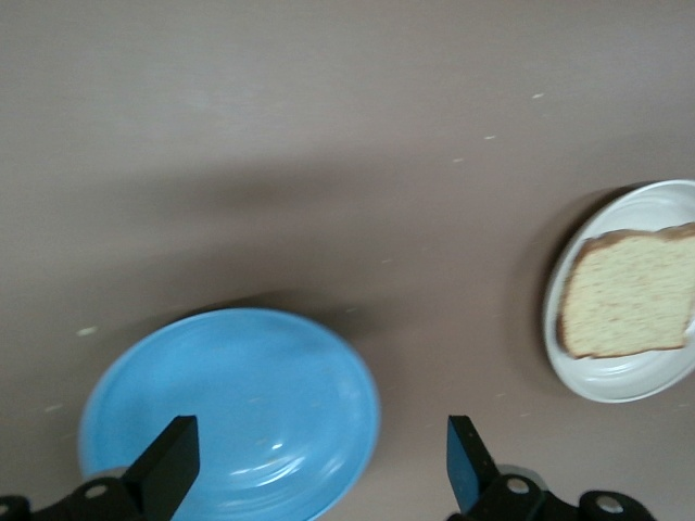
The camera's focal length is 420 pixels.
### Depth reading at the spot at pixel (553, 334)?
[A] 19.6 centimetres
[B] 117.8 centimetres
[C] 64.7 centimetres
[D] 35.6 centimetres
D

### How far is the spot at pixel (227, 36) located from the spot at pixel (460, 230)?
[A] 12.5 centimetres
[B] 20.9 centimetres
B

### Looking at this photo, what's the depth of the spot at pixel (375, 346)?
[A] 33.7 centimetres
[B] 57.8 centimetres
A

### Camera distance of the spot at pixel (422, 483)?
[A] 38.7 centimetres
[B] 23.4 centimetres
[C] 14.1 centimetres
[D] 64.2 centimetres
A

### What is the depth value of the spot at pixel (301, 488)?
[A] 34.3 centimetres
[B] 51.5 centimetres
A

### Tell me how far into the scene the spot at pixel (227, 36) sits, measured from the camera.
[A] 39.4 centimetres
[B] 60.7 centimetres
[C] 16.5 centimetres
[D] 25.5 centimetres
D

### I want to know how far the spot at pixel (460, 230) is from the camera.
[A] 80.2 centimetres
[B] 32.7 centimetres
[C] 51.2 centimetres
B

